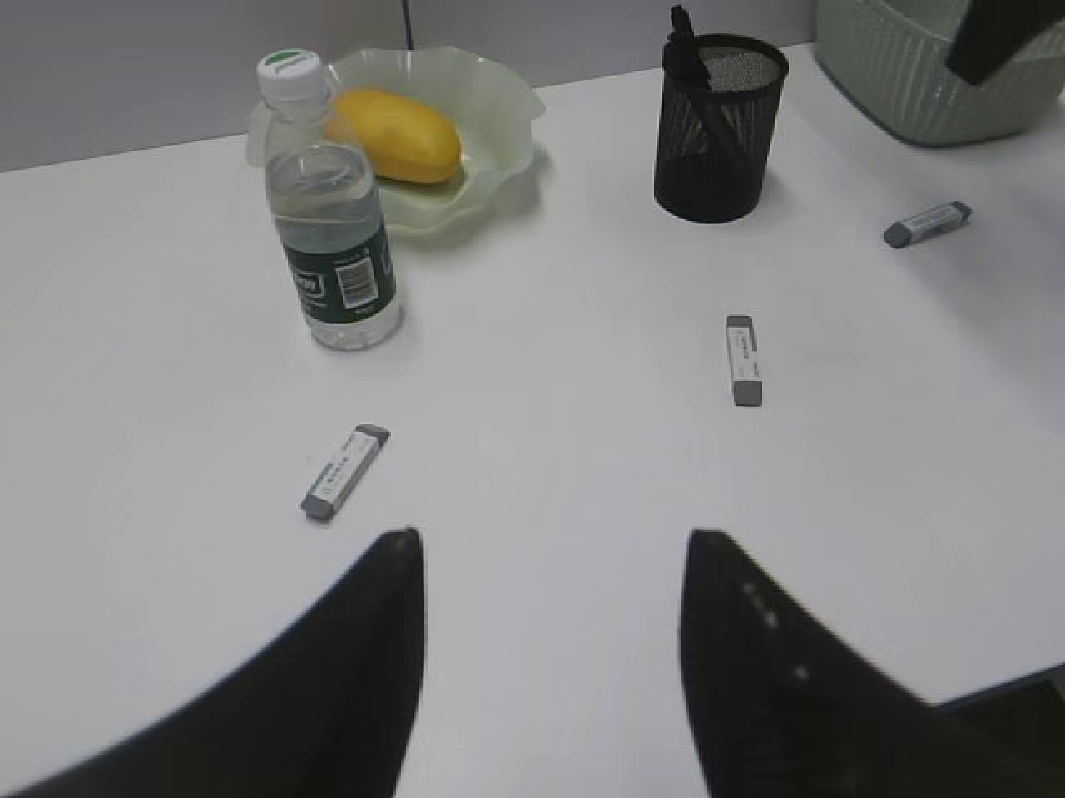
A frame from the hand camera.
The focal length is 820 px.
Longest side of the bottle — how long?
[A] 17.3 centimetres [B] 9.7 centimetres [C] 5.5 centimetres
[A]
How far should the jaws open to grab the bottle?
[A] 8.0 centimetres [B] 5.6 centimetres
[B]
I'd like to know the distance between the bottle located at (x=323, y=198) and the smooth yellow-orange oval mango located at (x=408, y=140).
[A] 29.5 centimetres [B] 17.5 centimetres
[B]
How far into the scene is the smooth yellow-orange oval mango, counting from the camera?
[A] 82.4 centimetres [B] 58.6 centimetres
[B]
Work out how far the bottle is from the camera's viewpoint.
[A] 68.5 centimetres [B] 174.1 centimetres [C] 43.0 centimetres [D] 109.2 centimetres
[C]
